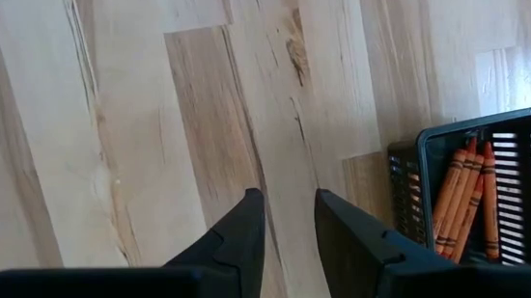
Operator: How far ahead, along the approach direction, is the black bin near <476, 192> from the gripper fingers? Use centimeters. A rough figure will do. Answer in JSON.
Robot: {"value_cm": 11}
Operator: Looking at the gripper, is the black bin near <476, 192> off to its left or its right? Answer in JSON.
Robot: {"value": "right"}
